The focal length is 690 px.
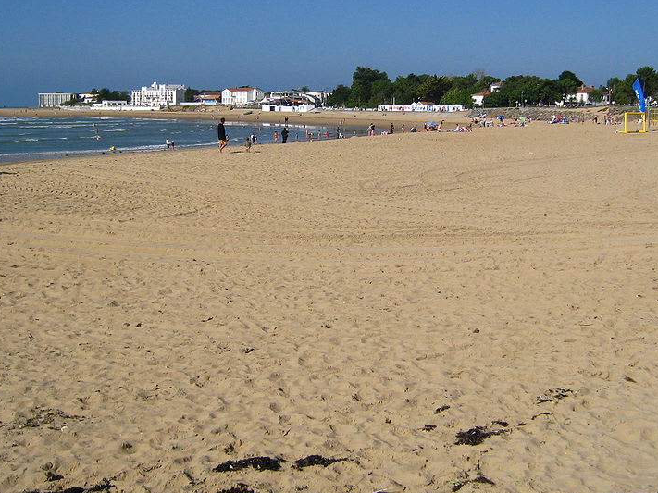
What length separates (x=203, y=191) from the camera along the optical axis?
18017mm

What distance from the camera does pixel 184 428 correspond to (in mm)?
5099

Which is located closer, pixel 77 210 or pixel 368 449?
pixel 368 449

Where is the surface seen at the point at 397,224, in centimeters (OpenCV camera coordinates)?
(130, -42, 1300)

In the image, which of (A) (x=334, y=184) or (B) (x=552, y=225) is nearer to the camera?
(B) (x=552, y=225)

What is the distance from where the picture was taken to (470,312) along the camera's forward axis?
24.7 ft

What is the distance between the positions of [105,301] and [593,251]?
22.2 ft

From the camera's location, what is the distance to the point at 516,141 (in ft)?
124

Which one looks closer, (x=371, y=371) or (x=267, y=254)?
(x=371, y=371)

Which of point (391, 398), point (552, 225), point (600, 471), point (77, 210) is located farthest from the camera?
point (77, 210)

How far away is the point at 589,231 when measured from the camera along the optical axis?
11448 millimetres

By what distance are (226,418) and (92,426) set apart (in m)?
0.95

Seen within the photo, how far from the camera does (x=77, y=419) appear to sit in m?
5.27

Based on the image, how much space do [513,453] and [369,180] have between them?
52.3ft

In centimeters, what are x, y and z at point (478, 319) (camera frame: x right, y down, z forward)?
(158, 76, 726)

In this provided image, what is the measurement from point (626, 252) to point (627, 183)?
869 cm

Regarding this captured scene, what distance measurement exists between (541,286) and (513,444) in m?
4.04

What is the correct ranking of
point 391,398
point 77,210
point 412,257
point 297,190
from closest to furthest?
1. point 391,398
2. point 412,257
3. point 77,210
4. point 297,190

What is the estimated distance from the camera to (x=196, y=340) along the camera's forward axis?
6922 millimetres

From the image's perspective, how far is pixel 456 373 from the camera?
591cm

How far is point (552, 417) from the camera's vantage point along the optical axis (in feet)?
16.5

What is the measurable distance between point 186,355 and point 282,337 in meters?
0.96

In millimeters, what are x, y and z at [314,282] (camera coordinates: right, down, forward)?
(-183, 459, 8988)
